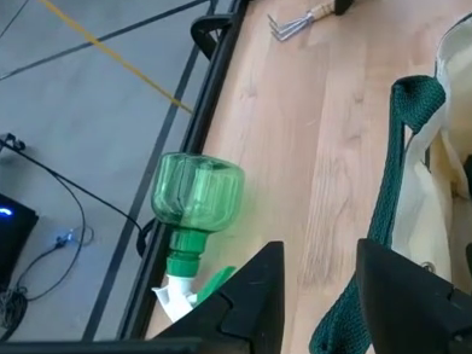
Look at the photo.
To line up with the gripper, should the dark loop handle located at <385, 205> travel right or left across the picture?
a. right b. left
b
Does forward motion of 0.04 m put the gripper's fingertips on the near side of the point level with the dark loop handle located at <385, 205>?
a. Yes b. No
a
